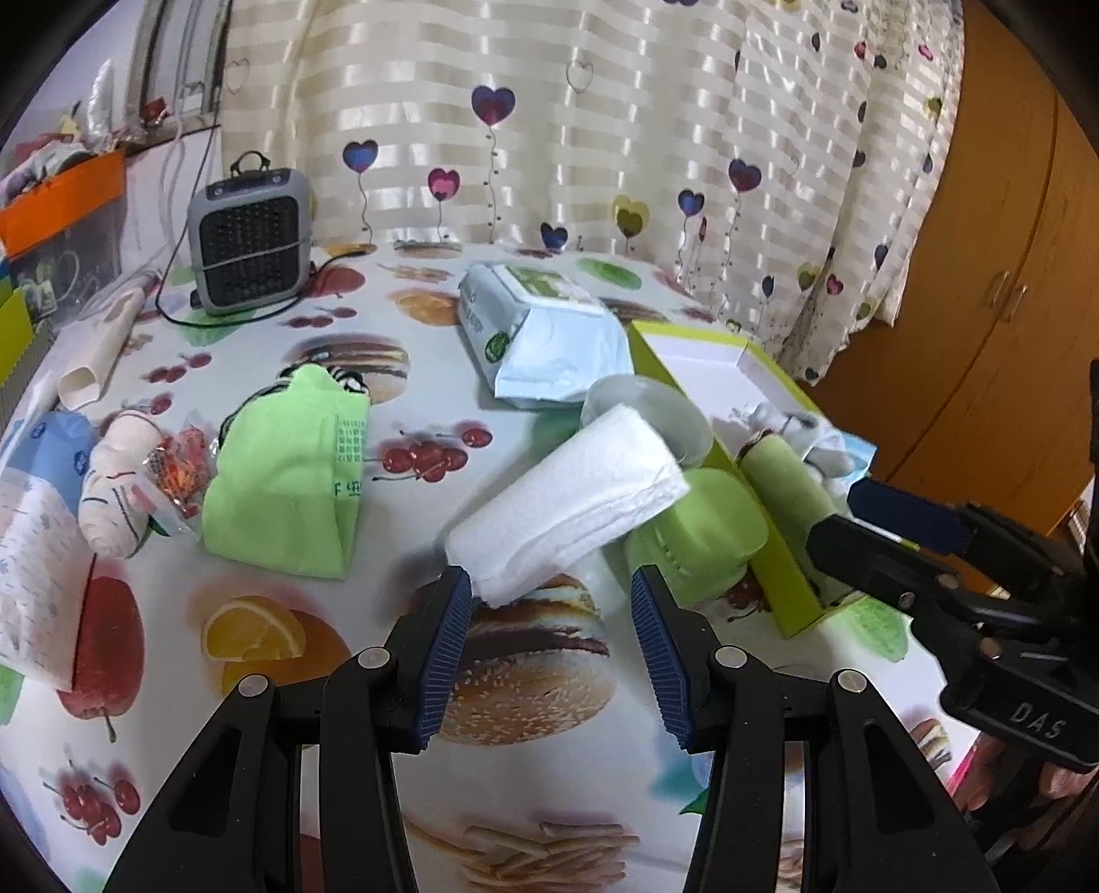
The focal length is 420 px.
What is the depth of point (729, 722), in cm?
6.0
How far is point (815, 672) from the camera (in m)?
0.186
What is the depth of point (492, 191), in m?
0.524
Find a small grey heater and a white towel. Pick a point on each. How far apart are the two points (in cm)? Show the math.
Small grey heater: at (249, 221), depth ~ 24.6 cm
White towel: at (612, 475), depth ~ 16.9 cm
Offset across the image ~ 34.9 cm
Depth offset = 24.6 - 16.9 = 7.7 cm
Total distance = sqrt(offset across the image**2 + depth offset**2) = sqrt(34.9**2 + 7.7**2) = 35.7 cm
